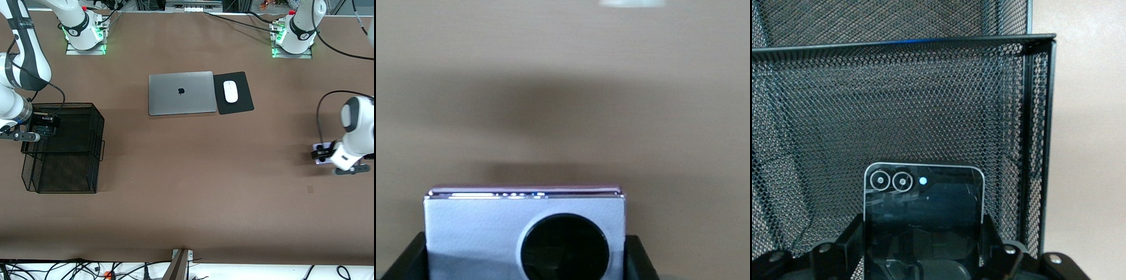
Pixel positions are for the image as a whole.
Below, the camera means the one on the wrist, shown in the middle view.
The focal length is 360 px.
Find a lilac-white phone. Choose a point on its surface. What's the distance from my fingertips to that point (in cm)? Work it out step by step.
Where the fingertips would meet: pixel (528, 245), depth ≈ 16.4 cm
Lilac-white phone: pixel (526, 241), depth ≈ 12.9 cm
Ahead = object depth - fingertip depth = 12.9 - 16.4 = -3.5 cm
Right of the fingertips ≈ 0.1 cm
Down from the fingertips ≈ -1.5 cm
Straight-line distance = √(ahead² + right² + down²) = √((-3.5)² + 0.1² + (-1.5)²) = 3.8 cm
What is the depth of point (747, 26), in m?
0.180
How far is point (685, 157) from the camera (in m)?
0.194
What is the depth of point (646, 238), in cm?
20.4
